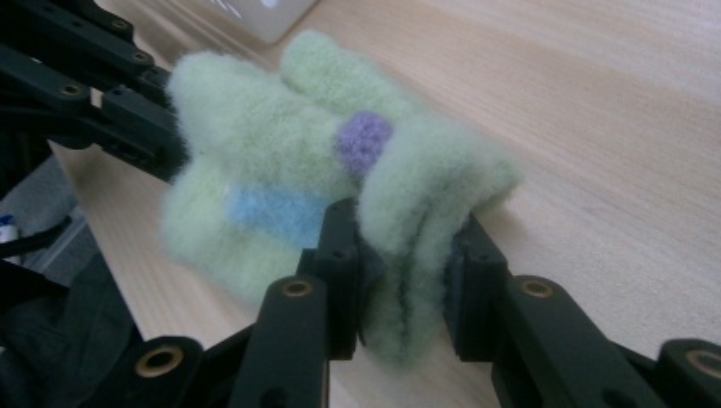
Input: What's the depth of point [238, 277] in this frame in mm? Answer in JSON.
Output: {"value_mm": 101}
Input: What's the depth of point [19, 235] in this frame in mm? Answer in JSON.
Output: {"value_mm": 1309}
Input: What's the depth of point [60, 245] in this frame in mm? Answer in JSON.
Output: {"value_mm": 1224}
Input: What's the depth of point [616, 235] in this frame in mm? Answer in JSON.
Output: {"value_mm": 105}
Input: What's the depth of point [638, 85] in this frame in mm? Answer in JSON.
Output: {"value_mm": 120}
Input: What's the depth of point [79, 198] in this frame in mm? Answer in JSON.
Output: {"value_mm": 206}
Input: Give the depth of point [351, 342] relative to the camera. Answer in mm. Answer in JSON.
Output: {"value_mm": 76}
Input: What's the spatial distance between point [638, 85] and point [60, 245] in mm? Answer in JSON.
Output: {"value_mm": 1562}
